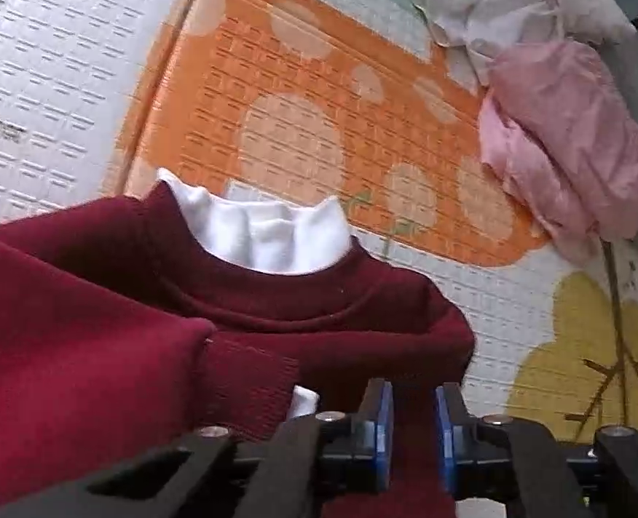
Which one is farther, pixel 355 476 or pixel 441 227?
pixel 441 227

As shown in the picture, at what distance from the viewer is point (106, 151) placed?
26.7 centimetres

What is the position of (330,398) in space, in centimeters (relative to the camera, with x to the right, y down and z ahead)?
(0.4, 6.4, 24.7)

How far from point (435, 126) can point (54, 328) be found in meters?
0.324

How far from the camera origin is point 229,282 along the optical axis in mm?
257

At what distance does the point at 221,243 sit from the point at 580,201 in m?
0.332

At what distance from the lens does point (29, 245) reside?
204 mm

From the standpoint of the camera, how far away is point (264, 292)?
0.871ft

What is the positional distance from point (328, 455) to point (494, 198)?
1.227 feet

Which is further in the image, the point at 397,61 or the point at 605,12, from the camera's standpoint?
the point at 605,12

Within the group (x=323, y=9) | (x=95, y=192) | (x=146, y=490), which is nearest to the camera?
(x=146, y=490)

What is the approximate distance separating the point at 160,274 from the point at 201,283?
2.0 centimetres

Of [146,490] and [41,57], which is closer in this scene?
[146,490]

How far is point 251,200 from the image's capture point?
0.307m

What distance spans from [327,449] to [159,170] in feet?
0.719

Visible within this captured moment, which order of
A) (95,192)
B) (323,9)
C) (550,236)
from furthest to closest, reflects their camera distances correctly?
(550,236)
(323,9)
(95,192)

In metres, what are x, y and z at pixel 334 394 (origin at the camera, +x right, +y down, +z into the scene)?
(0.006, 0.063, 0.247)

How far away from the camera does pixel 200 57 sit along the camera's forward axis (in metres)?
0.313

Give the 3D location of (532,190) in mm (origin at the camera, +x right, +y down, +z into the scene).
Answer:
(180, -59, 435)

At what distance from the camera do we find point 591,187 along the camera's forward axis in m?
0.429

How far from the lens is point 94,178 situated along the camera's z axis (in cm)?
25.9

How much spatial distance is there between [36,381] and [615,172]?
46.6cm

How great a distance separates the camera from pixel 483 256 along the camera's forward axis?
15.70 inches
